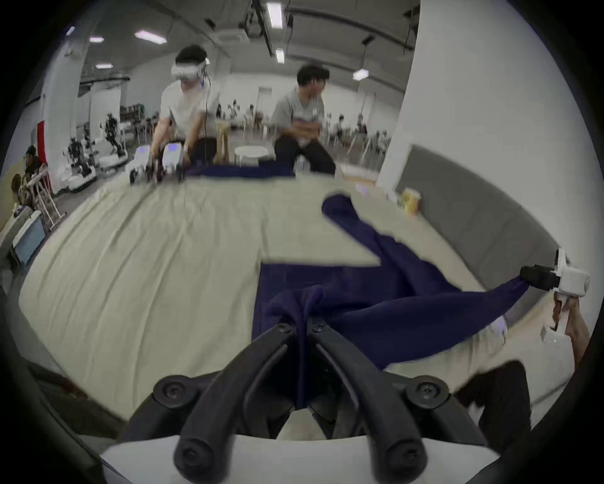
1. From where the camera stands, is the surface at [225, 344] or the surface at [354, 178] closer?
the surface at [225, 344]
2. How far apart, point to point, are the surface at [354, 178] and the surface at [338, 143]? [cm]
443.0cm
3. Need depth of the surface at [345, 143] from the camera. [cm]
623.8cm
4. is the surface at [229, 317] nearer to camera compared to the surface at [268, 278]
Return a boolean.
true
